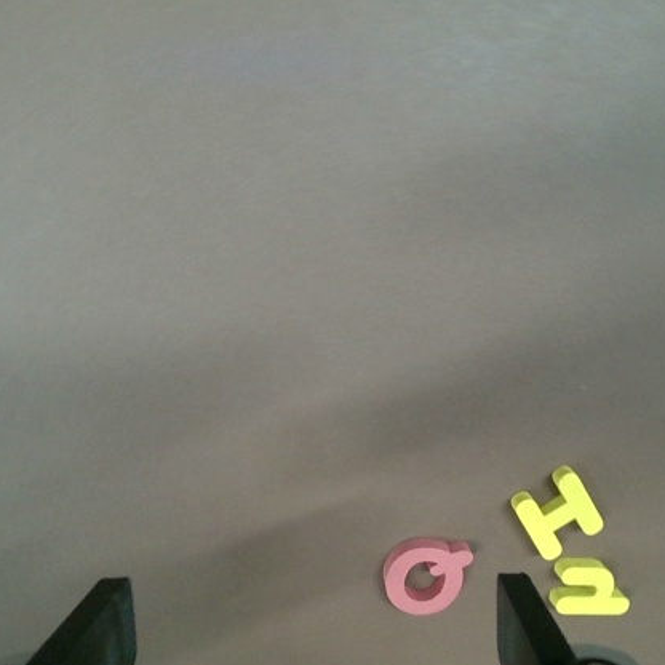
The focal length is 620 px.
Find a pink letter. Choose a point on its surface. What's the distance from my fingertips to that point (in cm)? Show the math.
Where the fingertips would meet: pixel (316, 584), depth ≈ 16.4 cm
Pink letter: pixel (443, 557), depth ≈ 25.3 cm
Forward = object depth − fingertip depth = 25.3 − 16.4 = 8.9 cm
Right of the fingertips ≈ 4.6 cm
Down from the fingertips ≈ 2.1 cm
Straight-line distance = √(forward² + right² + down²) = √(8.9² + 4.6² + 2.1²) = 10.2 cm
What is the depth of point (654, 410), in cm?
25.6
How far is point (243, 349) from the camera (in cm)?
23.2
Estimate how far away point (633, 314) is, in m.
0.24
